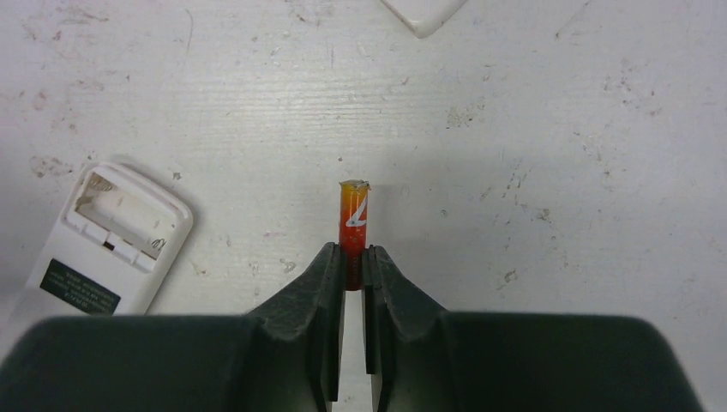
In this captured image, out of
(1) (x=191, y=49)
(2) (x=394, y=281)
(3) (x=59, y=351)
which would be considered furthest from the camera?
(1) (x=191, y=49)

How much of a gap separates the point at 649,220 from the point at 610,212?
19 millimetres

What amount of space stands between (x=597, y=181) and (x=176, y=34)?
0.211 meters

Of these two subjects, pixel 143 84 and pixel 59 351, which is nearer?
pixel 59 351

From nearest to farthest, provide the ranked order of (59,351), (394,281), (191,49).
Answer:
(59,351) → (394,281) → (191,49)

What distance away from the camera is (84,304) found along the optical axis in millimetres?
175

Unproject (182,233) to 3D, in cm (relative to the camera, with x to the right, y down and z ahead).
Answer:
(-8.6, 1.4, 17.9)

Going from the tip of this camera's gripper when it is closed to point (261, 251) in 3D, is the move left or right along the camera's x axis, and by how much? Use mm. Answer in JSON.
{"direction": "left", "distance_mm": 47}

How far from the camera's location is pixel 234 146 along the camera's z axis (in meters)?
0.180

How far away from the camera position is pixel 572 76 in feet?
0.555

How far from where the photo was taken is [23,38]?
0.177 meters

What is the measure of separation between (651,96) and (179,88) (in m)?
0.221

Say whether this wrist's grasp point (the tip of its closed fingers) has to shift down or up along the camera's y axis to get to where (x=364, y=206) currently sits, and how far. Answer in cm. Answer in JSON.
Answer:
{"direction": "up", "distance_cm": 1.8}

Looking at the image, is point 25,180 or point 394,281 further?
point 25,180

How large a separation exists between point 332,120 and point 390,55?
0.040m

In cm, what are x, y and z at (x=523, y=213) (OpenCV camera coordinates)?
(7.8, 0.4, 17.8)

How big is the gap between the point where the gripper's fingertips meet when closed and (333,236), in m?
0.036

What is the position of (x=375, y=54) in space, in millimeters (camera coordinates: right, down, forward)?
(7, -70, 171)

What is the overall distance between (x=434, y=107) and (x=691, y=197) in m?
0.129

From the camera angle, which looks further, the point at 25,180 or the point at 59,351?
the point at 25,180

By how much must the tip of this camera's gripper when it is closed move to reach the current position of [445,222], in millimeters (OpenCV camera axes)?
(44, -10, 31)

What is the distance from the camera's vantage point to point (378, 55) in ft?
0.562

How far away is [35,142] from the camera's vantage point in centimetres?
18.4

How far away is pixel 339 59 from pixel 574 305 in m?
0.166

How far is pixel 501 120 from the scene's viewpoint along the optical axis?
0.173 m

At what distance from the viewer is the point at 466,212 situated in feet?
0.589

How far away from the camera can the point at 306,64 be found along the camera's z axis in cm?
17.3
